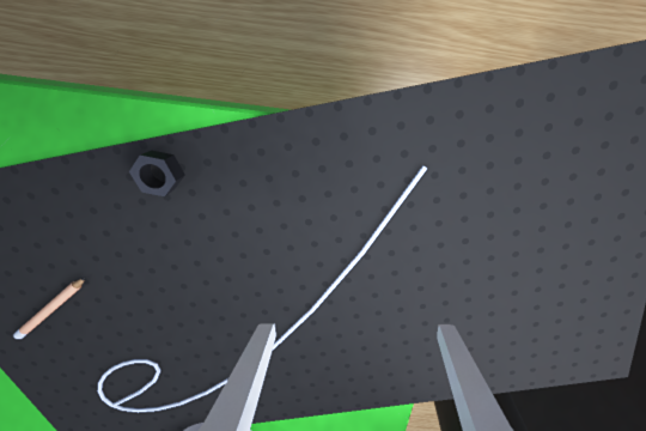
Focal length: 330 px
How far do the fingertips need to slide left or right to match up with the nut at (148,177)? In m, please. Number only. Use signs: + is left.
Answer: 0.141
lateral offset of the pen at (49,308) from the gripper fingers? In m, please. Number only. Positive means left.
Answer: 0.249
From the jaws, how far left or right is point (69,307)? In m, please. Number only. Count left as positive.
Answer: 0.240
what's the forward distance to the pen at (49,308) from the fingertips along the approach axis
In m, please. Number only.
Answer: 0.102
